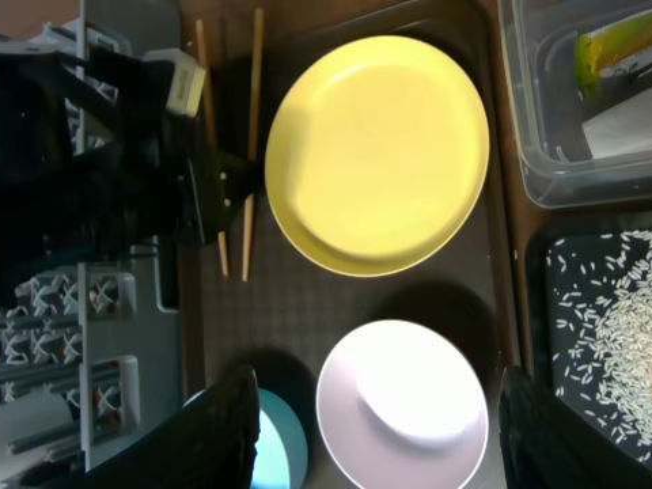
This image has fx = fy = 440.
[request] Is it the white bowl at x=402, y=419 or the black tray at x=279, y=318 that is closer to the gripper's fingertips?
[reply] white bowl
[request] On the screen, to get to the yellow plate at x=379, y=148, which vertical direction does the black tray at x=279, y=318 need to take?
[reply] up
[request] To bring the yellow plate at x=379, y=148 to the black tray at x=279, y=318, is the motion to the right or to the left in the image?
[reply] left
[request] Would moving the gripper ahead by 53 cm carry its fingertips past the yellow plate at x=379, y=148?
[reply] yes
